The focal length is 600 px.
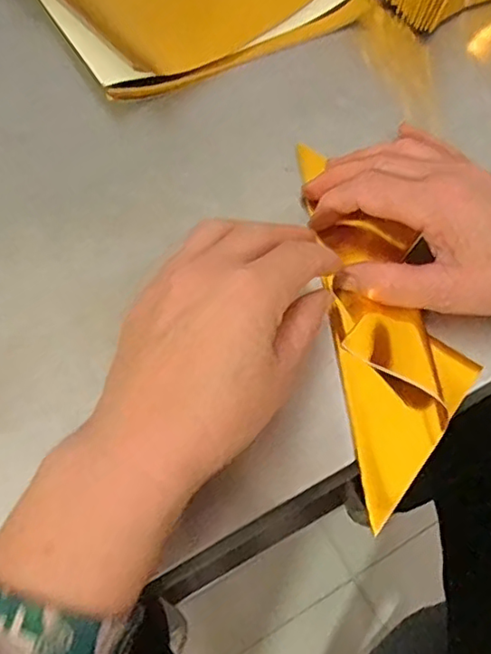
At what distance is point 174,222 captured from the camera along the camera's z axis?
36.8cm

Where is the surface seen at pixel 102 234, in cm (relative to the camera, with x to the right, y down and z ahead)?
(-8.6, -5.6, 36.3)

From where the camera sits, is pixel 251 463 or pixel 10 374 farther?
pixel 251 463

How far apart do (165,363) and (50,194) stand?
7.74 inches

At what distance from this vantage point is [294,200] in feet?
1.239

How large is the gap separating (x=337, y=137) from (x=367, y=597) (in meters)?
0.791

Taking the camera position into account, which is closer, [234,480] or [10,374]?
[10,374]

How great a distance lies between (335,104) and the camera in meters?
0.411

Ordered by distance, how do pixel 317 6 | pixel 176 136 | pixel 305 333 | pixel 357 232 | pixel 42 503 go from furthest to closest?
pixel 317 6 → pixel 176 136 → pixel 357 232 → pixel 305 333 → pixel 42 503

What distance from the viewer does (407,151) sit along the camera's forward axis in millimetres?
335

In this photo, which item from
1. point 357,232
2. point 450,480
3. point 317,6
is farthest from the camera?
point 450,480

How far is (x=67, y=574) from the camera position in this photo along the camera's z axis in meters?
0.198

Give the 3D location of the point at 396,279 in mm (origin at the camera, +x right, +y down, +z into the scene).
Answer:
(80, -26, 313)

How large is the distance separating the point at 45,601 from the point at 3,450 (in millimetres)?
125

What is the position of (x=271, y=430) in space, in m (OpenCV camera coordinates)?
(0.017, 0.067, 0.391)

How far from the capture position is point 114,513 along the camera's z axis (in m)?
0.209

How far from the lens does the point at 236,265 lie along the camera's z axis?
24.9cm

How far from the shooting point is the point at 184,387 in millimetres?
229

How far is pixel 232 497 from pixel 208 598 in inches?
25.81

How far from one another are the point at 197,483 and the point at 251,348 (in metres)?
0.055

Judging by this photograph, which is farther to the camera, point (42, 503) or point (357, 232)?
point (357, 232)

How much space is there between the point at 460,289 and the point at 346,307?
6.4 centimetres

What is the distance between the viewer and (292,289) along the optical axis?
0.253 metres
